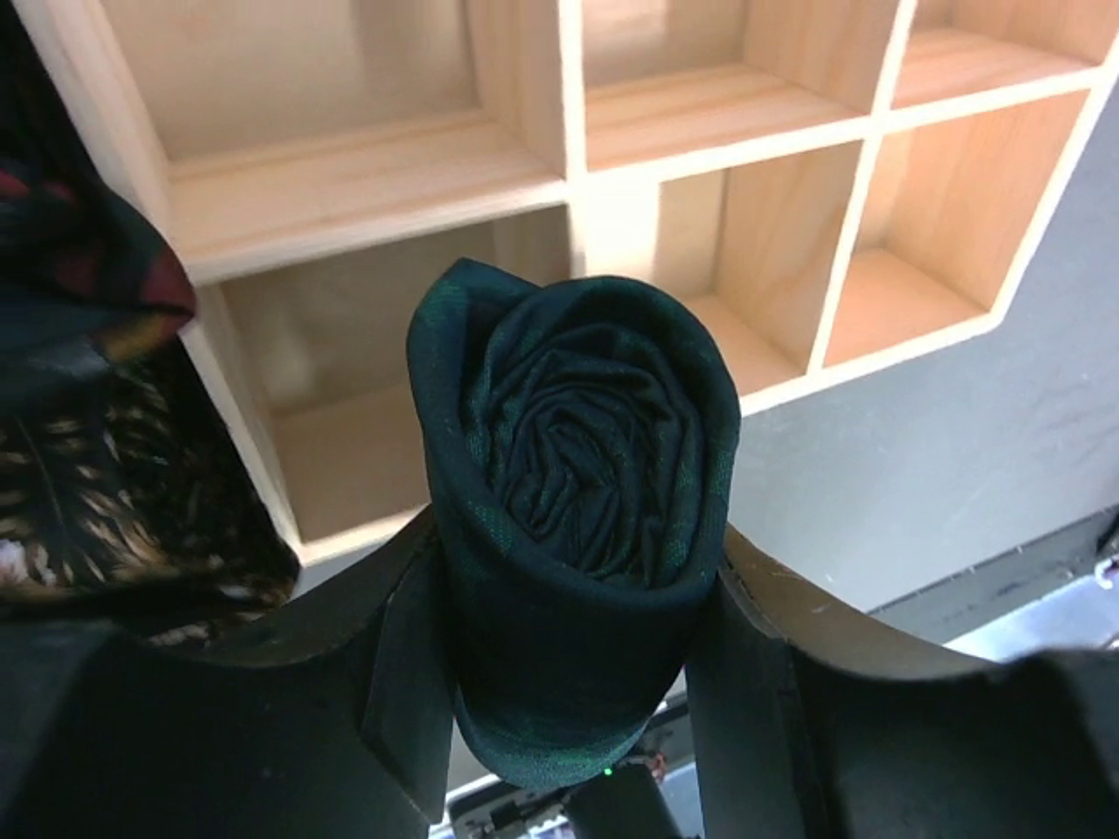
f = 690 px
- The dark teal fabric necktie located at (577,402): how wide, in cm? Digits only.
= 4.7
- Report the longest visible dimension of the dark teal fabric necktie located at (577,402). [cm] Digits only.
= 8.9
